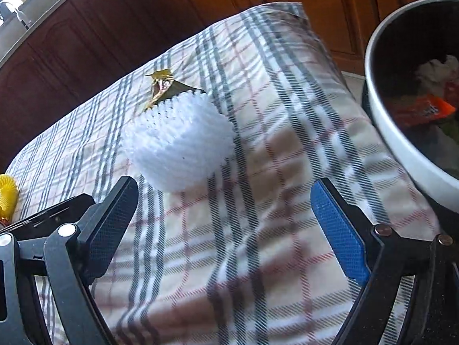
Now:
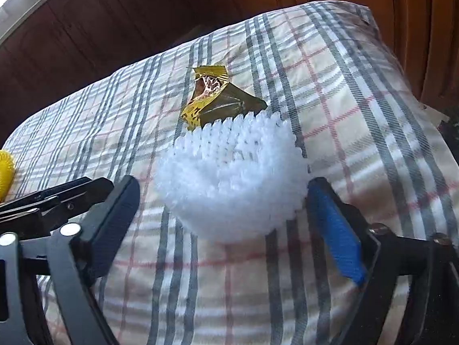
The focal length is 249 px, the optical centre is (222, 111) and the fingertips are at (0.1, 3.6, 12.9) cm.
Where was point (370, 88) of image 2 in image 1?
[279, 64]
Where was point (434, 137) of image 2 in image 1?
[334, 89]
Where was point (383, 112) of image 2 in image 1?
[288, 79]
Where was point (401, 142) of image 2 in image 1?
[301, 97]
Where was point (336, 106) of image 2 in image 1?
[257, 83]
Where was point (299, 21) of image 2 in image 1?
[235, 26]
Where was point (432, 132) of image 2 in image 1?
[331, 86]
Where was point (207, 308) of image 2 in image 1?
[172, 246]
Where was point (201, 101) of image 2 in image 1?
[157, 97]
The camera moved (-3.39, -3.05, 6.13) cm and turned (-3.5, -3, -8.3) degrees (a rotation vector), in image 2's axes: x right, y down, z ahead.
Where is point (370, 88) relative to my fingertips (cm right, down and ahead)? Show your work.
In image 1: (279, 64)
Lens distortion: too large to triangulate
Depth by eye ≈ 15.1 cm
Right of the camera ≈ 10.3 cm
Down from the camera ≈ -1.6 cm
From the fingertips = (right, down, depth) - fingertips = (10.3, -1.6, 15.1) - (0.1, 3.6, 12.9) = (10.2, -5.2, 2.2) cm
Between the fingers? no
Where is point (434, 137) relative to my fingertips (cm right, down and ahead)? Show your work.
In image 1: (334, 89)
Lens distortion: too large to triangulate
Depth by eye ≈ 11.0 cm
Right of the camera ≈ 13.0 cm
Down from the camera ≈ 1.6 cm
From the fingertips = (right, down, depth) - fingertips = (13.0, 1.6, 11.0) - (0.1, 3.6, 12.9) = (12.9, -2.0, -1.9) cm
Between the fingers? no
